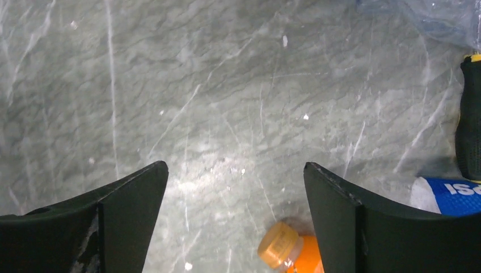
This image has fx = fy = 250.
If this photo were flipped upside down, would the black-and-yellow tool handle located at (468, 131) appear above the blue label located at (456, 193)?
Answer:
no
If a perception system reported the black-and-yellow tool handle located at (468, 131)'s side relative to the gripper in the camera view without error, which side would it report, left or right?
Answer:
right
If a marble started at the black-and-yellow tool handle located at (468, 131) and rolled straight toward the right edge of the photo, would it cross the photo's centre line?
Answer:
no
